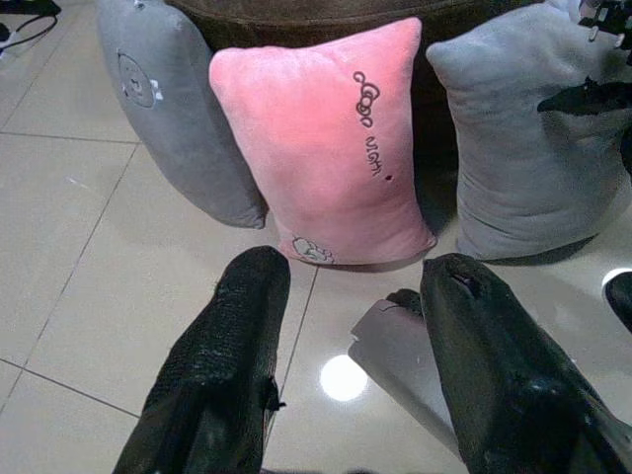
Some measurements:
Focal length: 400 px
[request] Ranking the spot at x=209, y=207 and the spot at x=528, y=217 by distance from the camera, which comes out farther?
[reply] spot at x=209, y=207
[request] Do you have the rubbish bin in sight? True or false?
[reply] false
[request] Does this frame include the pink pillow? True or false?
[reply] true
